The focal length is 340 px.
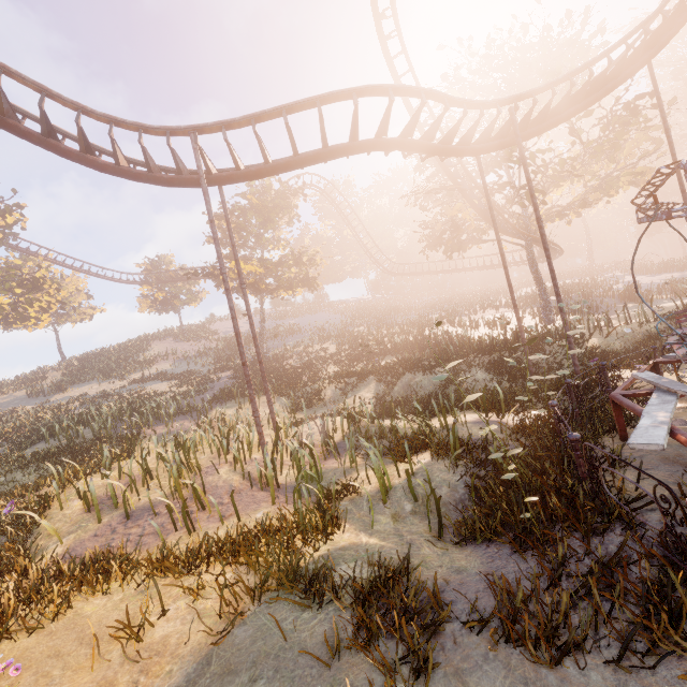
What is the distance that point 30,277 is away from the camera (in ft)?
98.8

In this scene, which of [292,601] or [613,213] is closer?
[292,601]

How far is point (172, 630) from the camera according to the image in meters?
4.12

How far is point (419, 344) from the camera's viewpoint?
2402cm

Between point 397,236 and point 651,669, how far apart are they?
244 feet

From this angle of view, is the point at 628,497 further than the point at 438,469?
No

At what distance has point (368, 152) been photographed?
1155cm

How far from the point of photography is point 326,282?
6384cm

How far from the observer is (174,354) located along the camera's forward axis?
41844mm

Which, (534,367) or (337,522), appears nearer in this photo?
(337,522)

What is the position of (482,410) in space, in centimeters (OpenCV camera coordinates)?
(428, 207, 1058)

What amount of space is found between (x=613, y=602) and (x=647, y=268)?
4897cm

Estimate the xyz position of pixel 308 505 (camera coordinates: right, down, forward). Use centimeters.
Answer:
(-64, 298, 634)

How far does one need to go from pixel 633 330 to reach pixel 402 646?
57.3 ft

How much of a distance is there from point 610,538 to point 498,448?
325 cm

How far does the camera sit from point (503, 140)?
12555 millimetres

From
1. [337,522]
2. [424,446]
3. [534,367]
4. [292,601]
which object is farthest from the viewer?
[534,367]

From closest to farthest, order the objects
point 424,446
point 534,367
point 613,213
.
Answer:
point 424,446 → point 534,367 → point 613,213

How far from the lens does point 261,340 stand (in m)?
33.1

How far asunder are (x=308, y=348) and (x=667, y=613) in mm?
31829

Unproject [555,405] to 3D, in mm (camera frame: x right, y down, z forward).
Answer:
(4036, 1175, 6539)

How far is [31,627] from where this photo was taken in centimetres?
466

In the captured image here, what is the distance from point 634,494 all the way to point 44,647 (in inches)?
311
